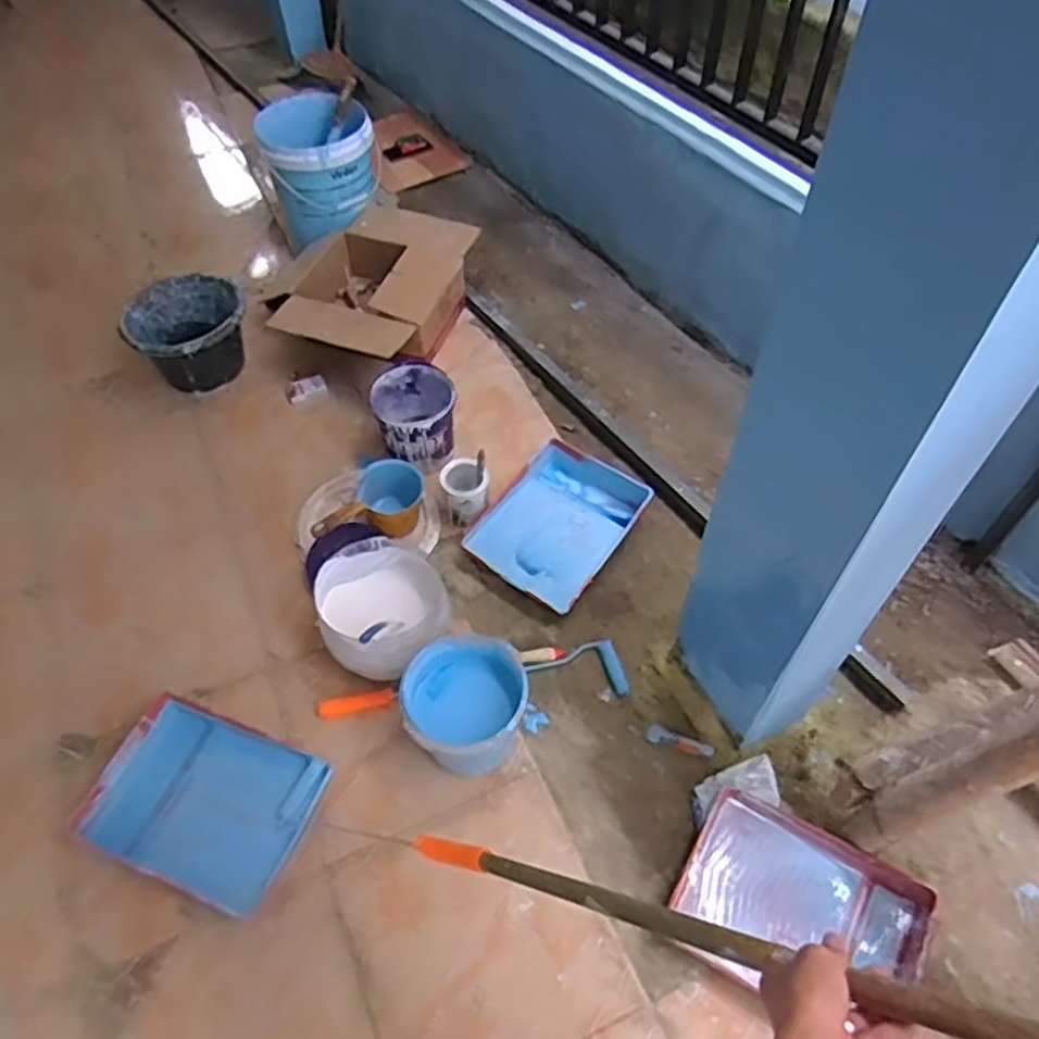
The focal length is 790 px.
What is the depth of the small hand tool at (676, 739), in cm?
149.3
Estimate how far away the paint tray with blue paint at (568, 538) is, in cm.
177.2
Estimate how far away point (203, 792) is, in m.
1.367
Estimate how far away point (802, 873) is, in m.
1.267
